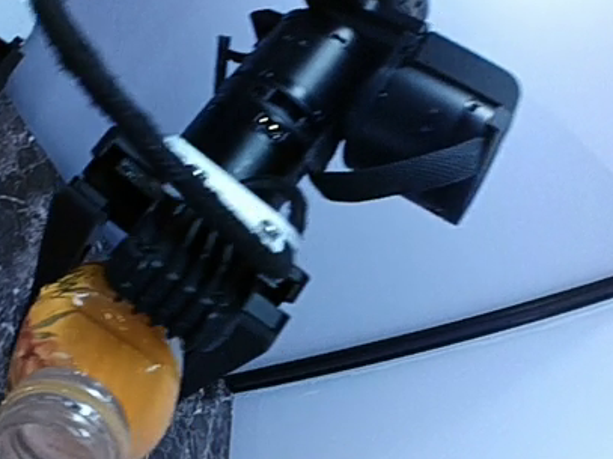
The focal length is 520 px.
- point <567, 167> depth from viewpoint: 68 centimeters.
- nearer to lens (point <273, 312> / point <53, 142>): Point <273, 312>.
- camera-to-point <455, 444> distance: 75 centimeters.
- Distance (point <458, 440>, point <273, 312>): 68 centimeters.
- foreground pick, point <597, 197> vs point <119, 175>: Point <119, 175>.
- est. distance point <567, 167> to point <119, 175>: 67 centimeters.
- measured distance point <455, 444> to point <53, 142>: 75 centimeters.
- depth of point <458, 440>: 75 centimeters.
